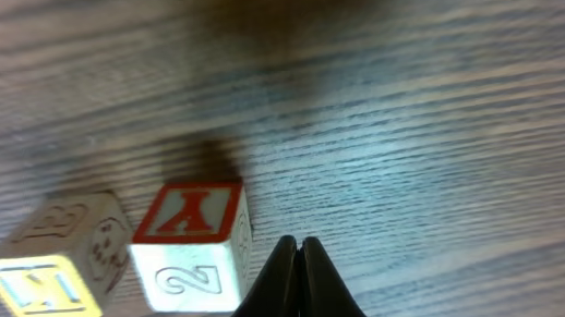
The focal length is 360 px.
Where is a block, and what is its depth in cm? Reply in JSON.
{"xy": [52, 270], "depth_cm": 10.8}
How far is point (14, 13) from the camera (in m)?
0.10
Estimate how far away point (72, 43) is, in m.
0.10
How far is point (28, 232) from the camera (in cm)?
11.6
